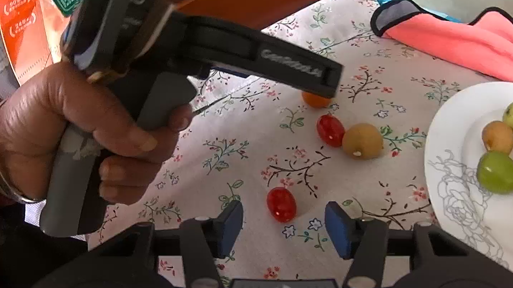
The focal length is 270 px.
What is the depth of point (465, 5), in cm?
28.4
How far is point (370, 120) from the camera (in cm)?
22.0
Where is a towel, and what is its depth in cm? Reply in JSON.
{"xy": [472, 43], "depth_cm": 21.9}
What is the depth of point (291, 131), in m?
0.238
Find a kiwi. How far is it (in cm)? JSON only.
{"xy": [362, 140], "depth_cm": 18.6}
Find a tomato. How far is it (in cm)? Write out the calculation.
Position in the image: (330, 130)
Edge pixels: (326, 144), (333, 116)
Size in the image = √((333 - 326)² + (144 - 116)²) = 29 px
Real size ≈ 2.3 cm
Depth = focal length · real size / size in the image = 270 · 2.3 / 29 = 21.4 cm
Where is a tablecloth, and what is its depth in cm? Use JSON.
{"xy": [250, 161], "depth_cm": 22.9}
